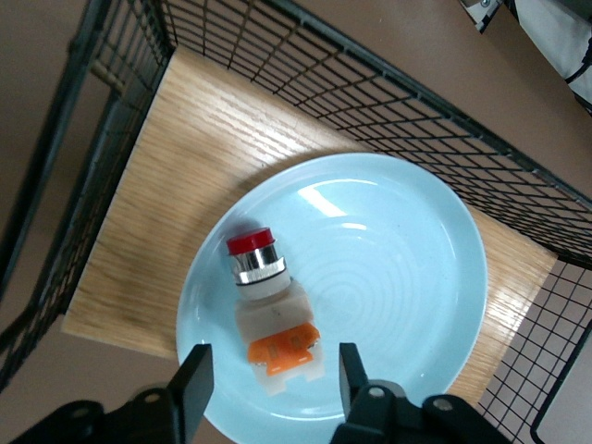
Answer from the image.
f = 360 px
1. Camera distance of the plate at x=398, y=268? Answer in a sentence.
The depth is 0.222 m.
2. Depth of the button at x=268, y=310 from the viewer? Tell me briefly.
Close to 0.172 m.
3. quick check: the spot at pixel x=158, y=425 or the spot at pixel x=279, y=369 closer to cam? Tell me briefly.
The spot at pixel x=158, y=425, it seems.
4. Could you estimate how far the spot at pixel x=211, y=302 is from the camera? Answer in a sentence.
Its depth is about 0.186 m.
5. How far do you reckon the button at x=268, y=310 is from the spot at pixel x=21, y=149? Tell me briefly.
Somewhere around 0.264 m.
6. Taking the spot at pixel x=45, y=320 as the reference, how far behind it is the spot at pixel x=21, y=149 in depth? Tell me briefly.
Estimated 0.128 m.
